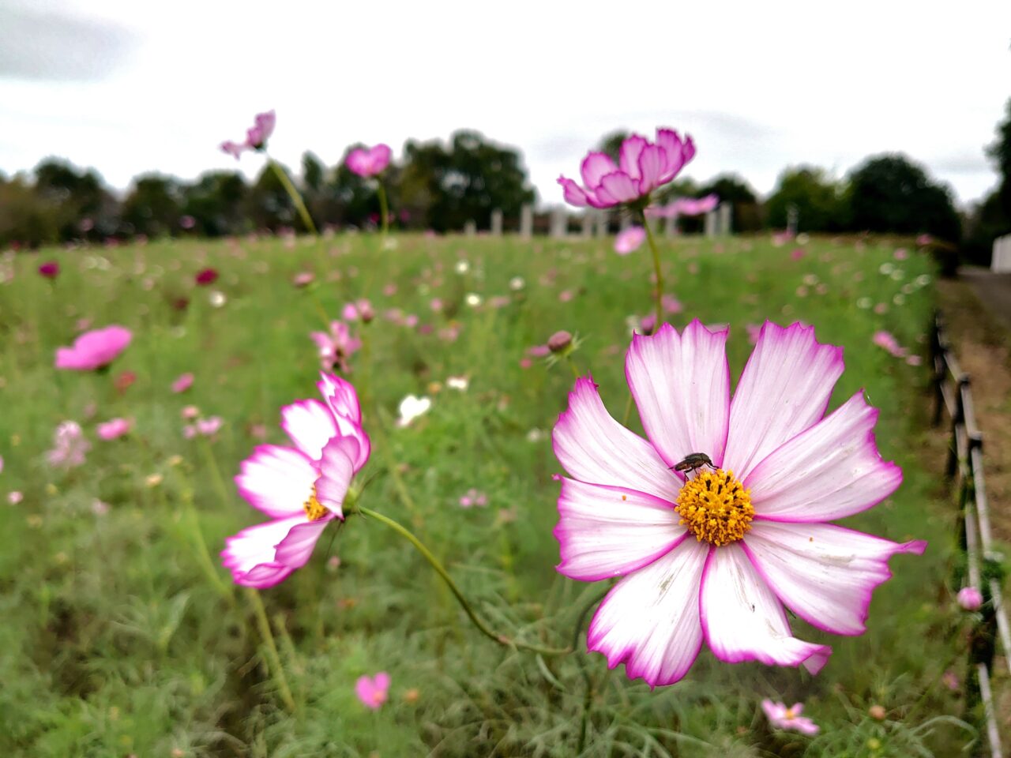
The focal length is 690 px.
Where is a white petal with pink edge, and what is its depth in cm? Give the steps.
Position in the image: (824, 570)
Edges: (746, 549), (885, 580)
Apparent span = √((885 − 746)² + (580 − 549)²) = 142 px
True span ≈ 2.6 cm
Depth = focal length × true span ÷ apparent span = 690 × 2.6 ÷ 142 = 12.6 cm
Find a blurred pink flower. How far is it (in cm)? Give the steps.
Position in the image: (298, 484)
Edges: (246, 585), (349, 385)
Apparent span = √((349 − 246)² + (585 − 385)²) = 225 px
True span ≈ 5.8 cm
Depth = focal length × true span ÷ apparent span = 690 × 5.8 ÷ 225 = 17.8 cm
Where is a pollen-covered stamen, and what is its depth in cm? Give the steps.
Position in the image: (715, 508)
Edges: (685, 481), (744, 534)
Apparent span = √((744 − 685)² + (534 − 481)²) = 79 px
True span ≈ 1.6 cm
Depth = focal length × true span ÷ apparent span = 690 × 1.6 ÷ 79 = 14.0 cm
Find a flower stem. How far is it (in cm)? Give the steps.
Position in the image: (456, 587)
Edges: (353, 506), (563, 654)
Apparent span = √((563 − 353)² + (654 − 506)²) = 257 px
True span ≈ 5.6 cm
Depth = focal length × true span ÷ apparent span = 690 × 5.6 ÷ 257 = 15.0 cm
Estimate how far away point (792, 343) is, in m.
0.136
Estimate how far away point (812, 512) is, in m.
0.136
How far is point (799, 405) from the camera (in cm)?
13.7
